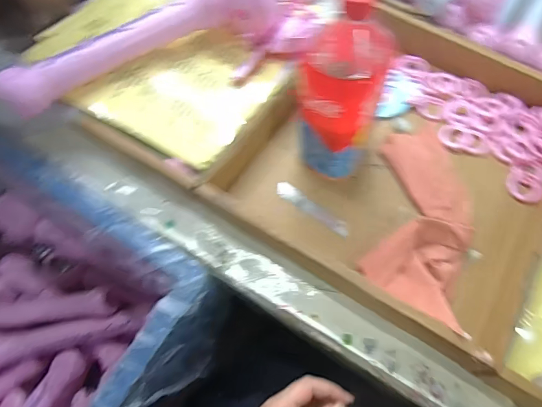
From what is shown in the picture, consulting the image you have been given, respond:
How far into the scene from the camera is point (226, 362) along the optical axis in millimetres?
555

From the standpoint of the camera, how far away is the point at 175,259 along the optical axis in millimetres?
425

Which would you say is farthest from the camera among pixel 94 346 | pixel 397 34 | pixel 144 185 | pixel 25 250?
pixel 25 250

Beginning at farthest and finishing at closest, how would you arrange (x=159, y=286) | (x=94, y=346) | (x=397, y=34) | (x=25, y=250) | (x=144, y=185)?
(x=25, y=250)
(x=94, y=346)
(x=397, y=34)
(x=144, y=185)
(x=159, y=286)

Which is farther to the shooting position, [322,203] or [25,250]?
[25,250]

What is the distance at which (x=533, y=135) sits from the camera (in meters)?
0.473

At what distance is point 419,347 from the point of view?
39.3 cm

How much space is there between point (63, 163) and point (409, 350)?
0.433 metres

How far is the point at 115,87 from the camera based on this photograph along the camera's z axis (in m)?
0.474

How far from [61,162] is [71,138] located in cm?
5.8

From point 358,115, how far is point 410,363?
26.0 cm

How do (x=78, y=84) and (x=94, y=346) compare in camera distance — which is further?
(x=94, y=346)

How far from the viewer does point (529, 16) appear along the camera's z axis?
540 mm

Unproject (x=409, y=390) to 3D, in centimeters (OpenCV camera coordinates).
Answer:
(14.2, 19.0, 37.6)

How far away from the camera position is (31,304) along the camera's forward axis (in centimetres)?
68.7

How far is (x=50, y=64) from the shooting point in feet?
1.461

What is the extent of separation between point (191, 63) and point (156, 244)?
0.233 m

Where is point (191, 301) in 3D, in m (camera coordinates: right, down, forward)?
(-0.080, 0.101, 0.409)

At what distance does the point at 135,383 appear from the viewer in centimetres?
38.2

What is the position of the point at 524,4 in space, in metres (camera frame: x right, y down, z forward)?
(0.387, -0.304, 0.555)

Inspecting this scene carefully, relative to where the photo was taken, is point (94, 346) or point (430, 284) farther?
point (94, 346)

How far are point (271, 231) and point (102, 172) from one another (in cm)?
22.1

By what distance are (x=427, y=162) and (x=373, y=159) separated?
70mm
